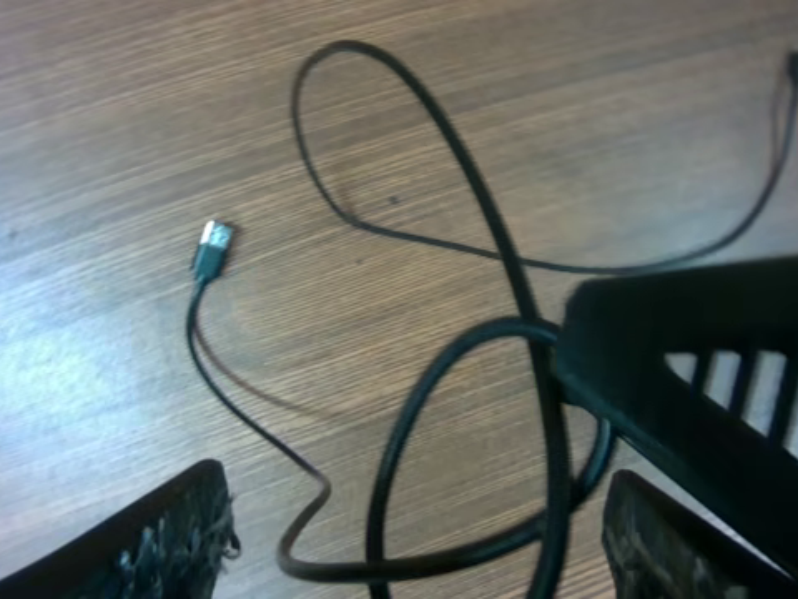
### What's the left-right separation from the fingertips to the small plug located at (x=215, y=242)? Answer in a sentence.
It's 4.5 inches to the left.

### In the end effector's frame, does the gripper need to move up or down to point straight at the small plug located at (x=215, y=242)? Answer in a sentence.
Move the gripper down.

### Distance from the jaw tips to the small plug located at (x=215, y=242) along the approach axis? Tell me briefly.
8.1 inches or so.

